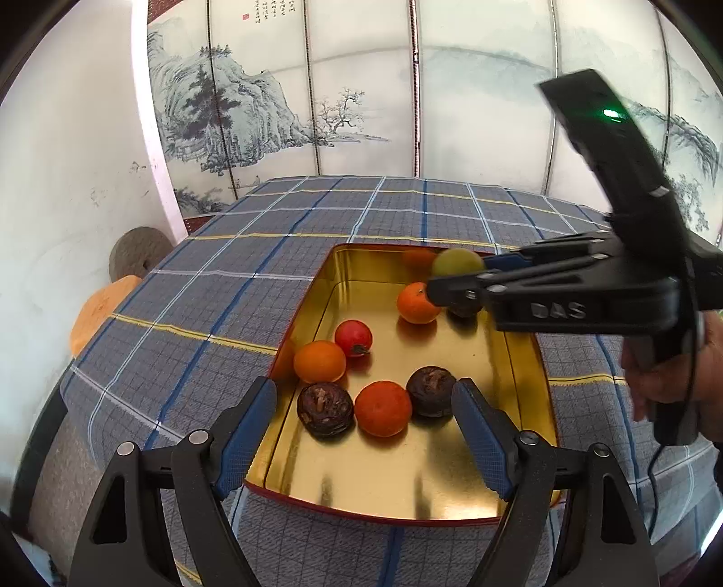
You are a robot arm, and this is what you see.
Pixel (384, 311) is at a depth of 10.7 inches.
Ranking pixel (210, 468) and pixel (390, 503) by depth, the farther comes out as pixel (390, 503).
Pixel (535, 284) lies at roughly 4.0 inches from the camera.
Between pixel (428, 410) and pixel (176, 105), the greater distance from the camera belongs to pixel (176, 105).
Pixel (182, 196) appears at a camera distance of 53.0 inches.
